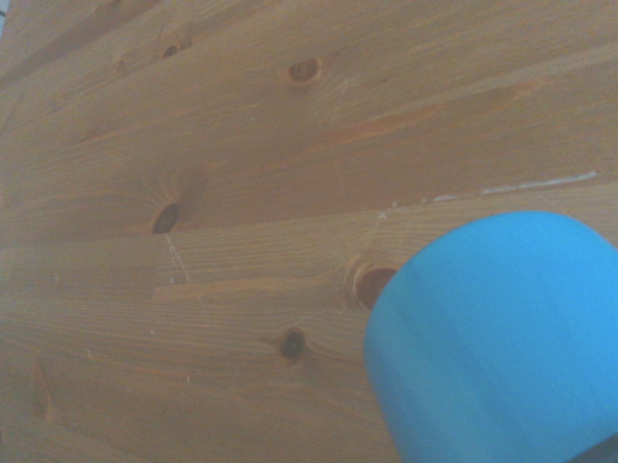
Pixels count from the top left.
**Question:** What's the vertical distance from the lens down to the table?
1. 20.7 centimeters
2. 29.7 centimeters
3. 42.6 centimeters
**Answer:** 1.

